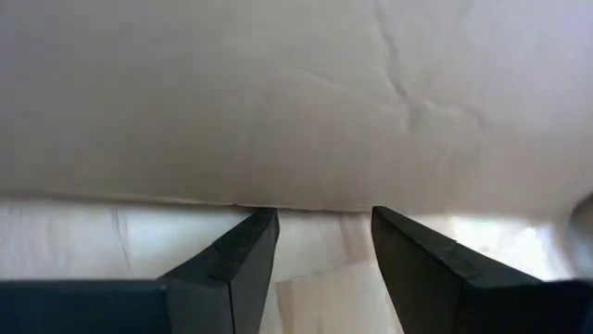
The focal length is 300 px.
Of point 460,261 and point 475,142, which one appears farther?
point 475,142

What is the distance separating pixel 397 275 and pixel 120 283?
73mm

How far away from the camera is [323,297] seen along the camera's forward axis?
0.107 metres

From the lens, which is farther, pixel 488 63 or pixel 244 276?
pixel 488 63

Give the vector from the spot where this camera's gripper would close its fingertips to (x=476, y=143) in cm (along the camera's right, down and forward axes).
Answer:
(6.3, -3.0, 1.2)

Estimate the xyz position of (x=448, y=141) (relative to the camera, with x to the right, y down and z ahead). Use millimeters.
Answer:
(60, -11, 119)

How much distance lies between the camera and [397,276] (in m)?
0.086

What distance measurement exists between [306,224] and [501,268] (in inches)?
2.68

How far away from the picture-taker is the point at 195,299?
0.138 feet

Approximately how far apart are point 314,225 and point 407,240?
0.045 meters

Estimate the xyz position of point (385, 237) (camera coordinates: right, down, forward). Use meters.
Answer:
(0.027, 0.021, 0.092)

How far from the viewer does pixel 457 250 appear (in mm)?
71

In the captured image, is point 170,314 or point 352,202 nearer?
point 170,314

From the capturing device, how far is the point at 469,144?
0.399ft

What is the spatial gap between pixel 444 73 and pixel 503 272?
0.229ft

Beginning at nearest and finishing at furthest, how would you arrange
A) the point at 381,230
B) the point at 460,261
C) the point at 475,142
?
1. the point at 460,261
2. the point at 381,230
3. the point at 475,142

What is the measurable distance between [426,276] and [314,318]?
0.048 metres

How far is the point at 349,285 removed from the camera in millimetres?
111

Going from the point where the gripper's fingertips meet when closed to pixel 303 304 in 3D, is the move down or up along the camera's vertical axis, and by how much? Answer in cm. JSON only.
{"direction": "down", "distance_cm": 2.8}

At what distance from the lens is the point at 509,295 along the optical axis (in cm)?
4.7

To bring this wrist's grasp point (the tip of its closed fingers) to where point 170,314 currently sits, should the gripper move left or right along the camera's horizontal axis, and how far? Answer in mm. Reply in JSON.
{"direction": "left", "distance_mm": 25}

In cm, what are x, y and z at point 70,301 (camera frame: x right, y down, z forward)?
(-2.6, 1.5, 3.4)

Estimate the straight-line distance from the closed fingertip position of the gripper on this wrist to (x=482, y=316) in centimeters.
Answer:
6.1

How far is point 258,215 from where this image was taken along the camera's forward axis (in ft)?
0.311

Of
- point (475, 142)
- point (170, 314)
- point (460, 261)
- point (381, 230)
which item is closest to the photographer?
point (170, 314)

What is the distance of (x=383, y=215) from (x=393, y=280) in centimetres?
2.0

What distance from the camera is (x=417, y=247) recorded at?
75 mm
